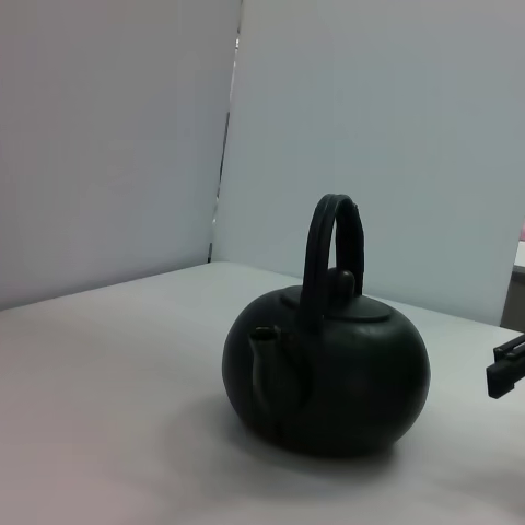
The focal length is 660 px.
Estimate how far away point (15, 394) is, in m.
0.432
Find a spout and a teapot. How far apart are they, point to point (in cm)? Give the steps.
Spout: pixel (277, 388), depth ≈ 35.8 cm
Teapot: pixel (325, 365), depth ≈ 37.1 cm
Difference in the image plane ≈ 2.8 cm
Depth difference = 37.1 − 35.8 = 1.3 cm
Total distance = √(difference in the image plane² + depth difference²) = √(2.8² + 1.3²) = 3.1 cm
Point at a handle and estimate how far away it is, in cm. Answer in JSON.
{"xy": [337, 208], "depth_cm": 39.7}
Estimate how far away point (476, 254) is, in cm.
81.6
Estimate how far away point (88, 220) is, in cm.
67.5
